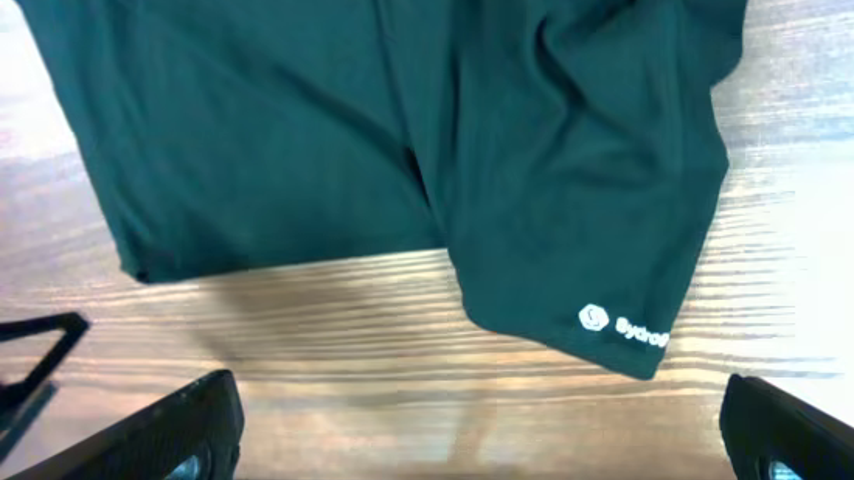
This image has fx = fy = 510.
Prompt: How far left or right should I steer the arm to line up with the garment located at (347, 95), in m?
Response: 0.104 metres to the left

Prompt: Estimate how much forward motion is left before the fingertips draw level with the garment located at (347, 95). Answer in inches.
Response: 11.1 inches

